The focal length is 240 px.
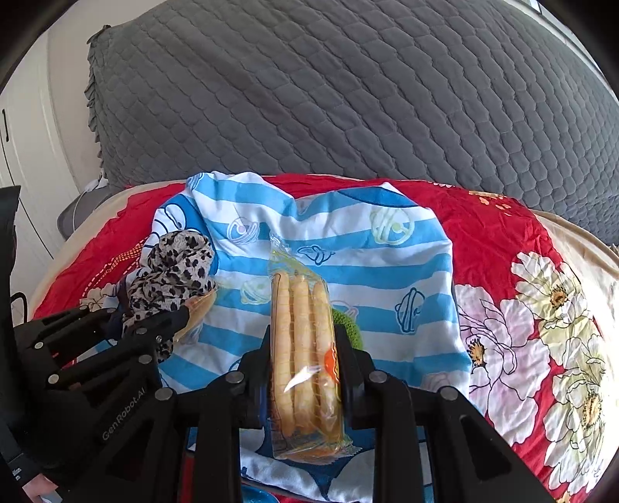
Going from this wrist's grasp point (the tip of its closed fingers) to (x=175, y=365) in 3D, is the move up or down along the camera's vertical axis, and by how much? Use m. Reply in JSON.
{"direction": "down", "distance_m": 0.050}

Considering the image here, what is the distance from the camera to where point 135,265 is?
10.35 inches

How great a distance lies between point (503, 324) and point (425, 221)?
12.7 cm

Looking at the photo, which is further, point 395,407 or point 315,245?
point 315,245

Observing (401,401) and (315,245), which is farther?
(315,245)

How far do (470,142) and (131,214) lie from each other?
66.5cm

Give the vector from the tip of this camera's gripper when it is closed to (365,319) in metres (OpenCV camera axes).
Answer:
(0.047, 0.004, 0.064)

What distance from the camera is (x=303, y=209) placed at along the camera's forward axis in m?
0.224

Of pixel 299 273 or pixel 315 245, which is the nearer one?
pixel 299 273

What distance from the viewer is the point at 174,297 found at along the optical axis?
0.417ft

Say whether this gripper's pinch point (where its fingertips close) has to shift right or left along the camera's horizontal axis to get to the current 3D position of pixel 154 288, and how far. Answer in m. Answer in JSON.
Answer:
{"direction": "left", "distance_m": 0.095}

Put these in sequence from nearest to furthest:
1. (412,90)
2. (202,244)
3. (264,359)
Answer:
(264,359) < (202,244) < (412,90)

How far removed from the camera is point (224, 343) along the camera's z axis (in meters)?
0.189

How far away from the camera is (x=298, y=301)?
0.316ft

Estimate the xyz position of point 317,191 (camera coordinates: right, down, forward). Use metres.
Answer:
(0.014, -0.117, 0.340)

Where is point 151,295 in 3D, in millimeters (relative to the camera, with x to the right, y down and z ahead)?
(-97, 15, 123)

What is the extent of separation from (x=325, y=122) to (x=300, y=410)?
44.7cm

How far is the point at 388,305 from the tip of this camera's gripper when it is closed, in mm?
98

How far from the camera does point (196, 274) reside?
0.127 metres

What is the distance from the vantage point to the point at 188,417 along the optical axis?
62mm

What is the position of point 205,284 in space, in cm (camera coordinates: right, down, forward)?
(-6.2, 0.9, 13.4)

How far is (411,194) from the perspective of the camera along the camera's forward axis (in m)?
0.305

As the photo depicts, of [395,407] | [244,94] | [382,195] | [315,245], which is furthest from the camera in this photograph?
[244,94]

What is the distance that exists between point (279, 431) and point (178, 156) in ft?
1.922

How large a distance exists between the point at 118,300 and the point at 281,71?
1.467 ft

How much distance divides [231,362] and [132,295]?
94mm

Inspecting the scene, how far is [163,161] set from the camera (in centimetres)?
46.4
